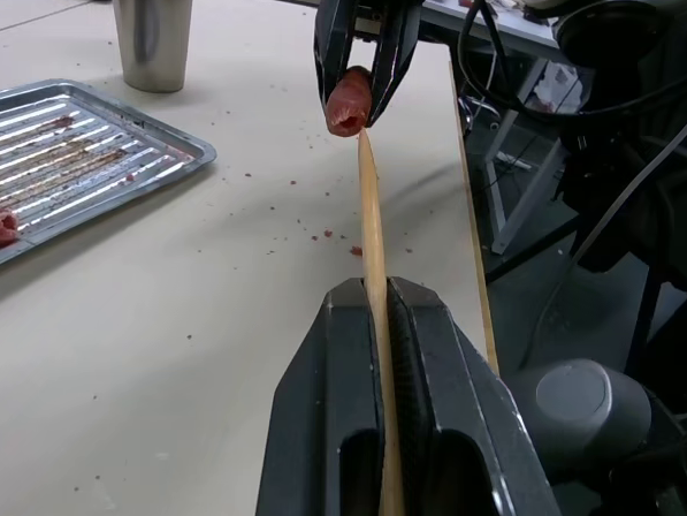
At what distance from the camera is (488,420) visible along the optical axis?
0.061 meters

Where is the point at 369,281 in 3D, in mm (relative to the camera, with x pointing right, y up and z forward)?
(5, -5, 94)

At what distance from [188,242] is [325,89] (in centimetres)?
11.2

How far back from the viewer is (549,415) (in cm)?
36.4

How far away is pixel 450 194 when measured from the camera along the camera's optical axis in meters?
0.342

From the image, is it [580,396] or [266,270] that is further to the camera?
[580,396]

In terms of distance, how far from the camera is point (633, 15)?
269 mm

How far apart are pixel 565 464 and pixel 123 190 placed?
1.240 feet

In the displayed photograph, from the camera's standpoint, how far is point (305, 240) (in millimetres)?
262

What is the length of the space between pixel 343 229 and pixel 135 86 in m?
0.227

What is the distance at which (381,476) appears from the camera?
0.203 feet

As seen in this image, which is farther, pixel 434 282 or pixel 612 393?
pixel 612 393

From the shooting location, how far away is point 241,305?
21.3 centimetres

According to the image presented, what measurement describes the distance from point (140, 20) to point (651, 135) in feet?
3.541

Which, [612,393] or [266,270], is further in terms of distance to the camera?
[612,393]

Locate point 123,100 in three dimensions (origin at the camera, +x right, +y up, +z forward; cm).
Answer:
(-17.0, 12.2, 35.0)

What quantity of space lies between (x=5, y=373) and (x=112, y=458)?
55mm

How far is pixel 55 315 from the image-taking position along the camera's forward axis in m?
0.186

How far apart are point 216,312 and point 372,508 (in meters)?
0.159

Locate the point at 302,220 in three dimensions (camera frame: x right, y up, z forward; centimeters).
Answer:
(-2.5, 2.3, 27.5)

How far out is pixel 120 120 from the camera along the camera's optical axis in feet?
1.027
